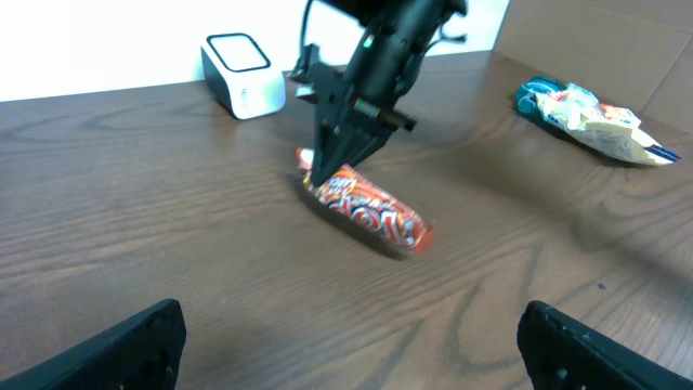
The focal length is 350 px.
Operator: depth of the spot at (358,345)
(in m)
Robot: about 0.278 meters
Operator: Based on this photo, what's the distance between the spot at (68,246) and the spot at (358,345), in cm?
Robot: about 26.8 centimeters
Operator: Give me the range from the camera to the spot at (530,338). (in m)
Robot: about 0.090 meters
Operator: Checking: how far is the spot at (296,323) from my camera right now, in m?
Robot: about 0.285 meters
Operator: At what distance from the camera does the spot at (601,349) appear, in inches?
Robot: about 2.6 inches
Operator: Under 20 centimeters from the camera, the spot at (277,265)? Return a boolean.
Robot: false
